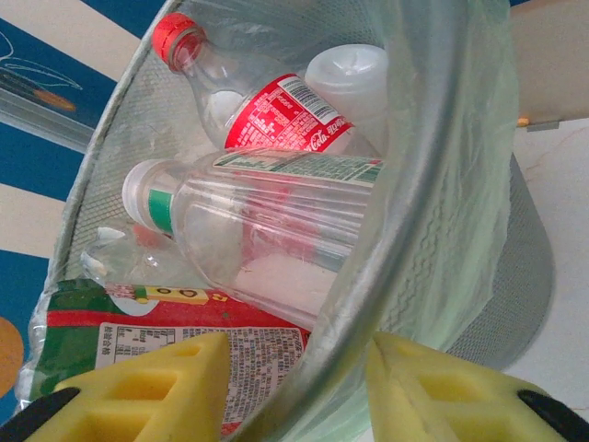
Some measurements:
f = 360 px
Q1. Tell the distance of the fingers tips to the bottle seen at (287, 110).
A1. 11.0 centimeters

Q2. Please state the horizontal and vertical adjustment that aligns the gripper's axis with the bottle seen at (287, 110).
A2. left by 0.5 centimeters, up by 4.3 centimeters

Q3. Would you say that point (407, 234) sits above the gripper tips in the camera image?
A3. yes

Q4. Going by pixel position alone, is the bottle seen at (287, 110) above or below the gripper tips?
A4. above

